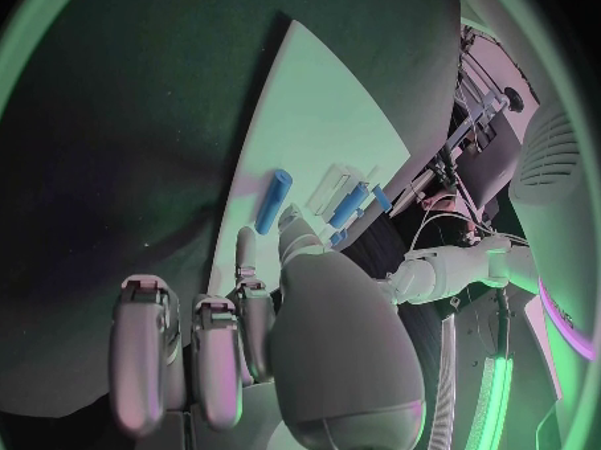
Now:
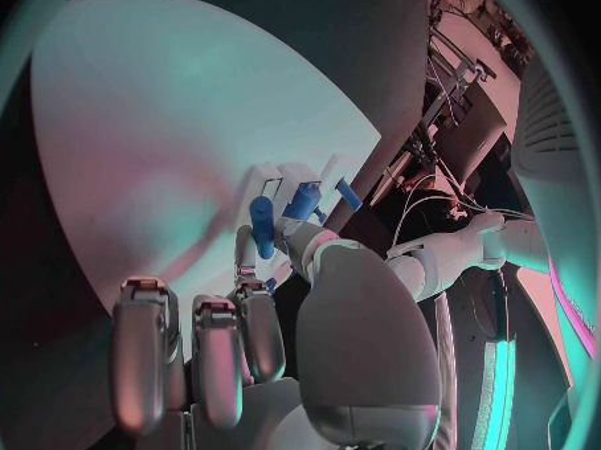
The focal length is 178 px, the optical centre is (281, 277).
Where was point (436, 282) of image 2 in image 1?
[444, 287]
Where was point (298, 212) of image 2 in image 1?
[353, 201]
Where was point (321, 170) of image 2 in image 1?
[367, 173]
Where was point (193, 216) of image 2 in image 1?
[297, 184]
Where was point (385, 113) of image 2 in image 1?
[416, 137]
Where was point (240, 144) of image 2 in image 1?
[334, 148]
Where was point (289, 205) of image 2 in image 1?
[348, 195]
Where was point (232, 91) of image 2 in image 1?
[342, 118]
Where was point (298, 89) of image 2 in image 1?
[369, 122]
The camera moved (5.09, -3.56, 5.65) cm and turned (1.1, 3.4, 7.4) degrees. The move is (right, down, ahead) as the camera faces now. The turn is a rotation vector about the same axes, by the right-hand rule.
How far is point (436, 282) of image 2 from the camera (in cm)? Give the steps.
Match in image 1: (444, 287)
Lens distortion: too large to triangulate
Estimated depth ≈ 29.5 cm
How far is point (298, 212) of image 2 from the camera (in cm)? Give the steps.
Match in image 1: (353, 201)
Lens distortion: too large to triangulate
Estimated depth ≈ 14.7 cm
